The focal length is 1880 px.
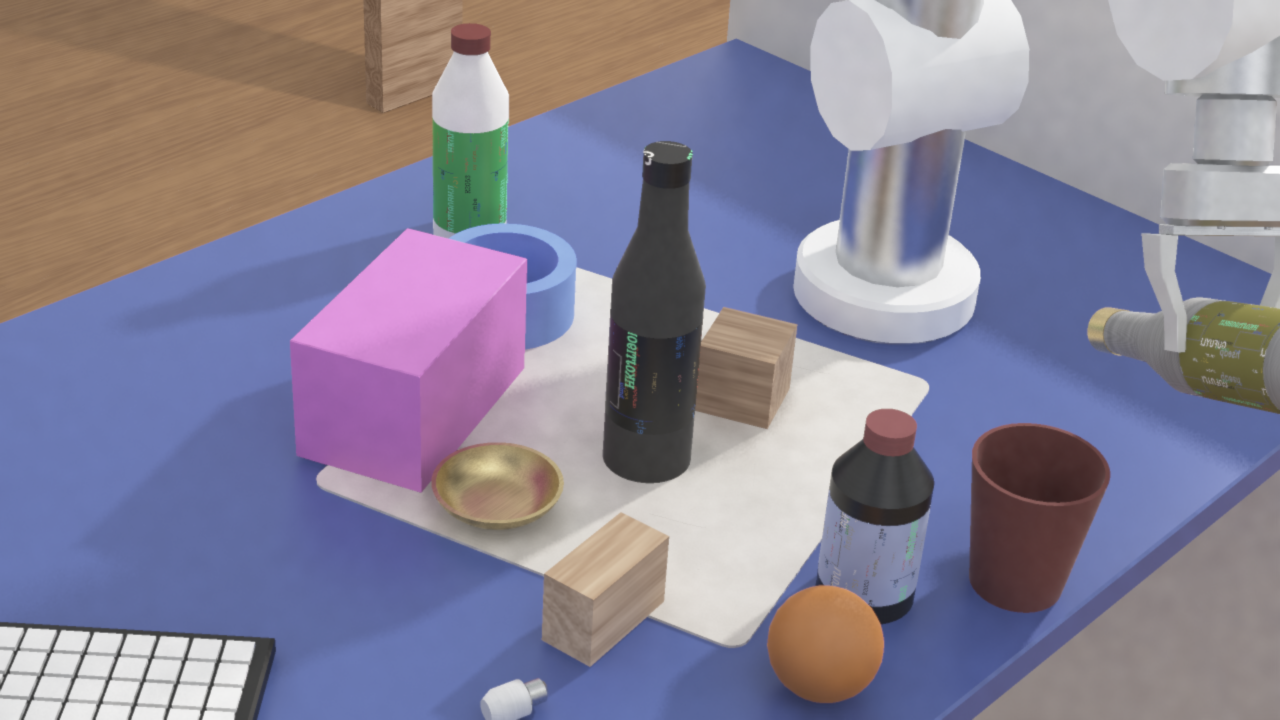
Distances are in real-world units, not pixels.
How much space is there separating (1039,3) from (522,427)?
622mm

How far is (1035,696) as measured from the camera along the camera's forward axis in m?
1.904

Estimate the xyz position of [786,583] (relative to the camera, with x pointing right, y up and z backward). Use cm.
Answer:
(9.1, -13.9, -117.3)

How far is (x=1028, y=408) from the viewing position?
4.433 ft

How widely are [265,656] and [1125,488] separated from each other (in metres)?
0.586

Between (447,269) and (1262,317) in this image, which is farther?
(447,269)

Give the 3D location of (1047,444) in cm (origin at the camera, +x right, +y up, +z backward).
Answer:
(25.4, -5.3, -117.2)

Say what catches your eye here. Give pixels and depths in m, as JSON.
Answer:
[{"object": "bowl", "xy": [497, 485], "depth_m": 1.233}, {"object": "ball", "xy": [825, 644], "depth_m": 1.049}]

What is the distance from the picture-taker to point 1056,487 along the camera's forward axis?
46.45 inches

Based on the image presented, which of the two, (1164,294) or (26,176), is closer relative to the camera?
(1164,294)

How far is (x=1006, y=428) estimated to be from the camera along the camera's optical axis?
1.166 metres

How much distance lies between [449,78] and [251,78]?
2.157 meters

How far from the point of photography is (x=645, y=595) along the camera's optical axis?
1.127 m

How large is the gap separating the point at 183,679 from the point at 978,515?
477 mm

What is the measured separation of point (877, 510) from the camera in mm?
1099

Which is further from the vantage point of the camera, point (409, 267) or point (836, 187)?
point (836, 187)

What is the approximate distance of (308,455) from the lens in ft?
4.096

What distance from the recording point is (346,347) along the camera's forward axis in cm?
119.8
